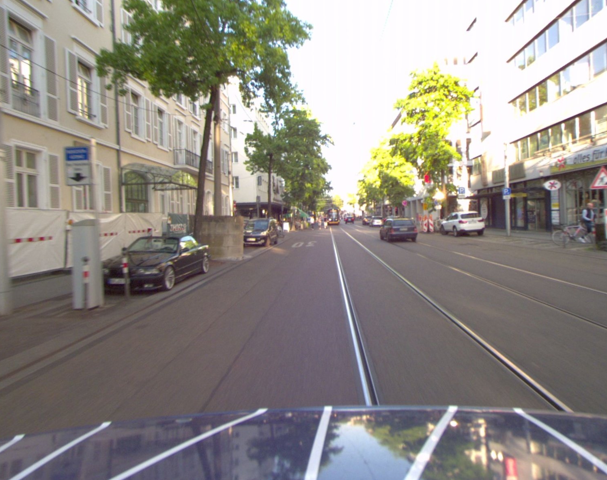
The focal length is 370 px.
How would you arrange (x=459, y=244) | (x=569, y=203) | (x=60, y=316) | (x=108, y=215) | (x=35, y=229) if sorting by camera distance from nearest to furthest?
(x=60, y=316), (x=35, y=229), (x=108, y=215), (x=459, y=244), (x=569, y=203)

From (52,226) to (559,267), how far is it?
15.0m

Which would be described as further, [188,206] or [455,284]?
[188,206]

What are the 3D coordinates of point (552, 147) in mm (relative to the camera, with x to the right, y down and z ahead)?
(15592, -5749, 21632)

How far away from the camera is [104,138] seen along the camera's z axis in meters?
15.6

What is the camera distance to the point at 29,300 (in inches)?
354

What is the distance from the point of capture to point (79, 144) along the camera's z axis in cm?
1412

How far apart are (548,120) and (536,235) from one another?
7.18 meters

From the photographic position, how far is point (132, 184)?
18076mm

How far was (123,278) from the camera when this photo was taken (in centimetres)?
791

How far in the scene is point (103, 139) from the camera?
15609 mm

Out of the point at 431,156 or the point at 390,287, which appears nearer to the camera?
the point at 390,287

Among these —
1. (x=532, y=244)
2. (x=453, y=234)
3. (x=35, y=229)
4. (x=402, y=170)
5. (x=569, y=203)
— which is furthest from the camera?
(x=402, y=170)

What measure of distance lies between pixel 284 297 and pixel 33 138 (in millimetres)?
9982

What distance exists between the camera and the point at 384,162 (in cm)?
4885

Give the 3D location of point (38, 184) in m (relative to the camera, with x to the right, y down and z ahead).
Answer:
(-8.38, -1.81, 12.40)

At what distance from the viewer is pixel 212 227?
51.8ft

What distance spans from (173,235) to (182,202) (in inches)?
193

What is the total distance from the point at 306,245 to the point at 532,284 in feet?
49.2

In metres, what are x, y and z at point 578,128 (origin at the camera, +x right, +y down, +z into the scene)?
(15.29, -6.17, 19.06)

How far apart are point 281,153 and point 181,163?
802 cm

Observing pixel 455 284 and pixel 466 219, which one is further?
pixel 466 219

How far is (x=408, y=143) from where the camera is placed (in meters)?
33.5
